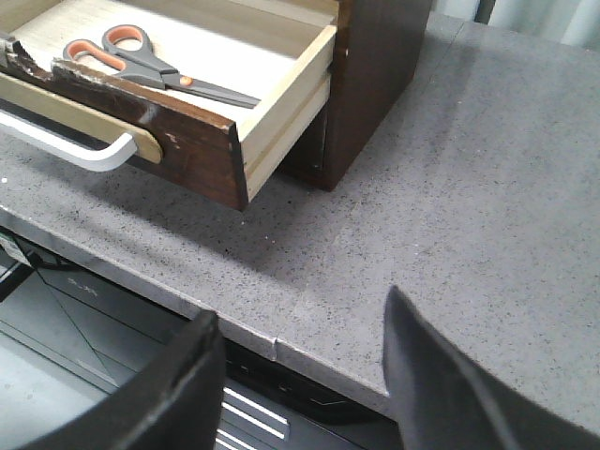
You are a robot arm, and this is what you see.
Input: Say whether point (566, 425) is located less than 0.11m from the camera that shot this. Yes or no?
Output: yes
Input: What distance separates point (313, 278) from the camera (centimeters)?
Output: 41.7cm
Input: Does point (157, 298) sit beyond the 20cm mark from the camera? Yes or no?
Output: yes
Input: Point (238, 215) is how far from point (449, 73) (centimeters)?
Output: 37.5cm
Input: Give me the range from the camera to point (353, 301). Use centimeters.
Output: 40.3cm
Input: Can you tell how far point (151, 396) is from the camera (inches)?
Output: 3.0in
